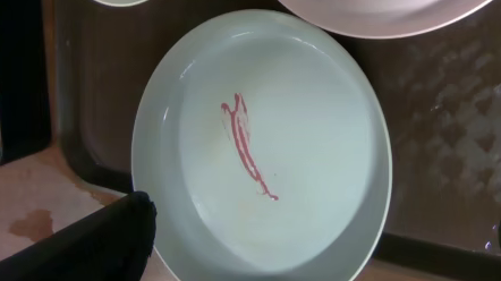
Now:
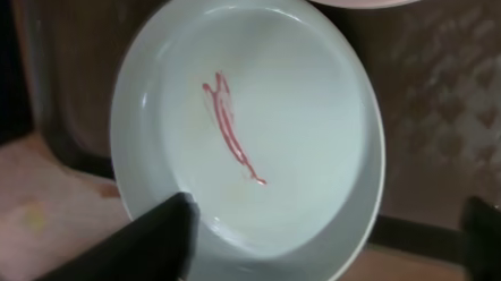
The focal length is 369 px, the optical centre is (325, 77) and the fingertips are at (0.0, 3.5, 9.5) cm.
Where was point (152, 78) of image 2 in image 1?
[174, 97]
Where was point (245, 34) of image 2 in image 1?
[264, 59]
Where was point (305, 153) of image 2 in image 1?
[316, 171]
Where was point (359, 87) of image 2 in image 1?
[369, 109]
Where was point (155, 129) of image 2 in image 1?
[174, 145]
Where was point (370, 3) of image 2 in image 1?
[381, 35]
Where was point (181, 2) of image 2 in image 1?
[206, 28]
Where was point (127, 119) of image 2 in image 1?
[147, 135]
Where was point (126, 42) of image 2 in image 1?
[150, 63]
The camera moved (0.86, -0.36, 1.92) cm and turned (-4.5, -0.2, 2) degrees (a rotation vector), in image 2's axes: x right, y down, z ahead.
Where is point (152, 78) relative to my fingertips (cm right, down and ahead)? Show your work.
In image 1: (174, 97)
Lens distortion: small
Corrected for the turn = (174, 97) rotated by (4.5, 0.2, -2) degrees = (176, 73)
Parallax in x = 176 - 152 = 24 px
Pixels from centre = 176 - 325 = -149 px
Depth = (focal length × move right - pixels from centre × move ahead) / parallax = (369 × 0.86 - (-149) × 1.92) / 24 = (317.34 - (-286.08)) / 24 = 603.42 / 24 = 25.1 cm
Right of the camera = (x - centre x) × depth / focal length = (152 - 325) × 25.1 / 369 = -11.8 cm
Down from the camera = (y - centre y) × depth / focal length = (78 - 77) × 25.1 / 369 = 0.1 cm
Offset = (right, down, depth) - fingertips = (-11.8, 0.1, 25.1) - (0.0, 3.5, 9.5) = (-11.8, -3.4, 15.6) cm
Between the fingers? no
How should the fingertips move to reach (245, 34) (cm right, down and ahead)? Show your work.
In image 1: (264, 59)
Lens distortion: small
Corrected for the turn = (264, 59) rotated by (4.5, 0.2, -2) degrees = (264, 32)
Parallax in x = 264 - 245 = 19 px
Pixels from centre = 264 - 325 = -61 px
Depth = (focal length × move right - pixels from centre × move ahead) / parallax = (369 × 0.86 - (-61) × 1.92) / 19 = (317.34 - (-117.12)) / 19 = 434.46 / 19 = 22.9 cm
Right of the camera = (x - centre x) × depth / focal length = (245 - 325) × 22.9 / 369 = -5.0 cm
Down from the camera = (y - centre y) × depth / focal length = (34 - 77) × 22.9 / 369 = -2.7 cm
Offset = (right, down, depth) - fingertips = (-5.0, -2.7, 22.9) - (0.0, 3.5, 9.5) = (-5.0, -6.2, 13.4) cm
Between the fingers? no
